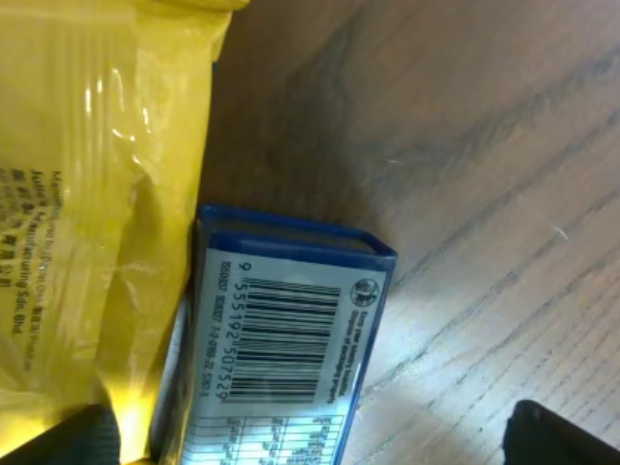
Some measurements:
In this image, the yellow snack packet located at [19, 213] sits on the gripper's left.
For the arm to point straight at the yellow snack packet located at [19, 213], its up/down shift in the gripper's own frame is 4.7 centimeters up.
